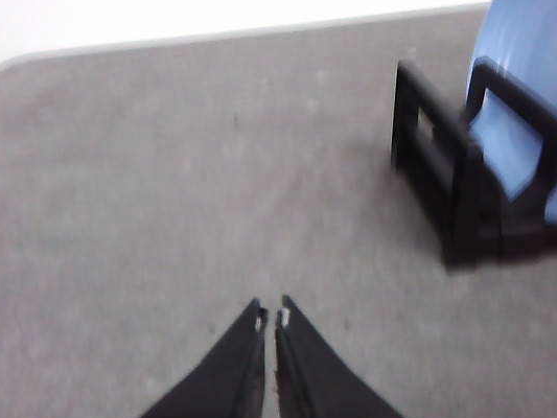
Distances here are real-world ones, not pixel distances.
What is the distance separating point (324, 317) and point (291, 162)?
16.6 centimetres

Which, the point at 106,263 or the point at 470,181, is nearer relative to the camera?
the point at 470,181

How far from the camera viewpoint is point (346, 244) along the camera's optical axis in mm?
309

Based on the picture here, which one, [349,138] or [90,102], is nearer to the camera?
[349,138]

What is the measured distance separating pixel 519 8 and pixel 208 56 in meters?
0.400

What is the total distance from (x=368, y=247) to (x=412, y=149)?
81mm

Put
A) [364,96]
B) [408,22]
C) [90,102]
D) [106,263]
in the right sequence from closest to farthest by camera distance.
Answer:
[106,263] → [364,96] → [90,102] → [408,22]

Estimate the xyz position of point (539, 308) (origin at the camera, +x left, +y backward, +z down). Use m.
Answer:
(-0.137, -0.254, 0.052)

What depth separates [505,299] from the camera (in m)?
0.262

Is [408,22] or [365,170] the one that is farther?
[408,22]

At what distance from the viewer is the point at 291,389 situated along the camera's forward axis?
91mm

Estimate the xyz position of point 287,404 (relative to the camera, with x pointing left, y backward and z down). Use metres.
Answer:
(-0.002, -0.098, 0.040)

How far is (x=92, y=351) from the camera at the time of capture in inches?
10.22

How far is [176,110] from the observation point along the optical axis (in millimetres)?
503

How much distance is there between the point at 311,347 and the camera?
0.099 metres

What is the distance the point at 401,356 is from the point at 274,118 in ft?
0.941

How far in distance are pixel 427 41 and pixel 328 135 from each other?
0.830 feet

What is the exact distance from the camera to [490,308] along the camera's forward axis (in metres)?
0.258

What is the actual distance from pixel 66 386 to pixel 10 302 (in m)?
0.084

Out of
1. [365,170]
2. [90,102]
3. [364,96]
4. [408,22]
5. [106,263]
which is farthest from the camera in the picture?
[408,22]

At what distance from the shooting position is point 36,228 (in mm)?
356

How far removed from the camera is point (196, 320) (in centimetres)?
26.9

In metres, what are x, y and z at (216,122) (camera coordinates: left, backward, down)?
(0.061, -0.470, -0.086)
